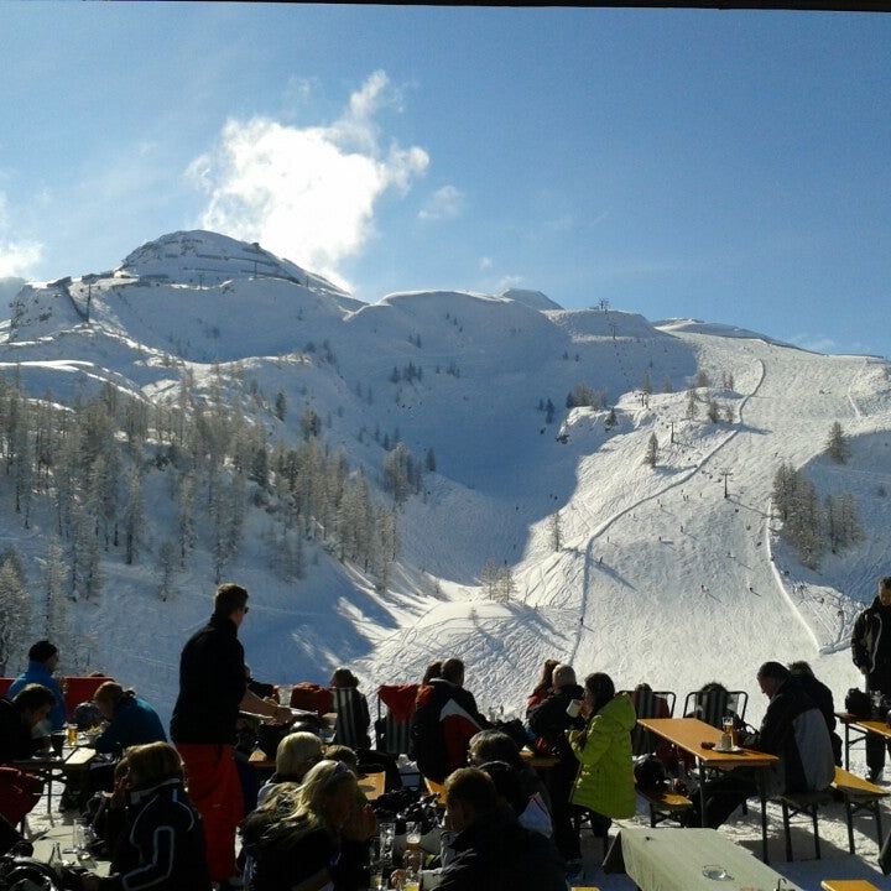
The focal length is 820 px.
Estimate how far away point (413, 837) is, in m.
6.629
